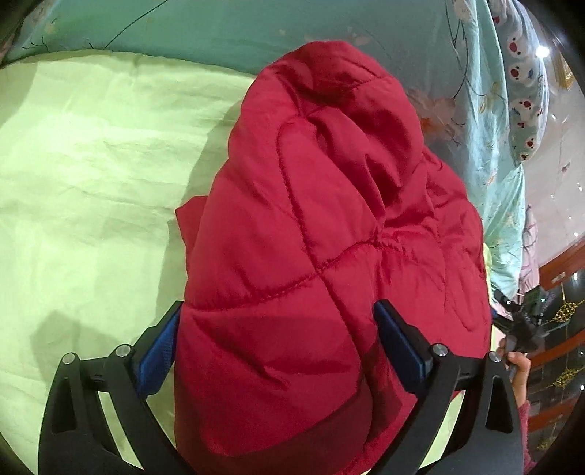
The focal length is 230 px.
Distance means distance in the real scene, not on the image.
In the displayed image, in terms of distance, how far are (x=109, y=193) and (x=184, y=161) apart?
5.9cm

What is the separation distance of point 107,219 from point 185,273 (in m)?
0.06

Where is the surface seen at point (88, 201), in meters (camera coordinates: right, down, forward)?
(-0.125, -0.025, 0.105)

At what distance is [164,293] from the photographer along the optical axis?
122mm

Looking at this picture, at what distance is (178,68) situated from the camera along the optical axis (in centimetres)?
15.3

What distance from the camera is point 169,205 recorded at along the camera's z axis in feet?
0.45

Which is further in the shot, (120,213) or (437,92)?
(437,92)

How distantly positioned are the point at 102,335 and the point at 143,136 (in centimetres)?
13.6

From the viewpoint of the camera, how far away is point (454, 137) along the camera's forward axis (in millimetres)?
256

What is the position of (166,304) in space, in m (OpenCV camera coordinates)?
(-0.069, 0.039, 0.120)

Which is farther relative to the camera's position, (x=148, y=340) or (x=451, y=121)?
(x=451, y=121)

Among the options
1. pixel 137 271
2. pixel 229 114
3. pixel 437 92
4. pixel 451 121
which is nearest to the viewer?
pixel 137 271

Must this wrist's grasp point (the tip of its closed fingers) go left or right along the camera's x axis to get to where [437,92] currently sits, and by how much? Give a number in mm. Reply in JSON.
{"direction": "right", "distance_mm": 208}

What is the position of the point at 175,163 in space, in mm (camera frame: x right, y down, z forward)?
(-74, -53, 141)

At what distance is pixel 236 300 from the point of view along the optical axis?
0.271 feet

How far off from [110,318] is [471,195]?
0.66 metres

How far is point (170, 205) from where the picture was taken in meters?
0.14

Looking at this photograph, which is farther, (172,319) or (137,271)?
(137,271)

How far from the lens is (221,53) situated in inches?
6.74

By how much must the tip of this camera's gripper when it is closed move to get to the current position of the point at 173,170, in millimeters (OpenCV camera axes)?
(-75, -83, 8)

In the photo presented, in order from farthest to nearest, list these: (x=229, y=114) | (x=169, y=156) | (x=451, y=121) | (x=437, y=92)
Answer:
(x=451, y=121) > (x=437, y=92) > (x=229, y=114) > (x=169, y=156)

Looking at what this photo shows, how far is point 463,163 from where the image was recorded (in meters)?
0.30

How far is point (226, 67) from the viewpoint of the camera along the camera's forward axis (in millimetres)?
187

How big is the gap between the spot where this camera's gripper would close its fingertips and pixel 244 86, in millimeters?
196

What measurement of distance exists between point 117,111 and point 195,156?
0.08 meters

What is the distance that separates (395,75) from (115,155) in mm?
297

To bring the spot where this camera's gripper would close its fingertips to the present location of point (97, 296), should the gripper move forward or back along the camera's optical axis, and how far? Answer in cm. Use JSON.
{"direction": "back", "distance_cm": 3.4}
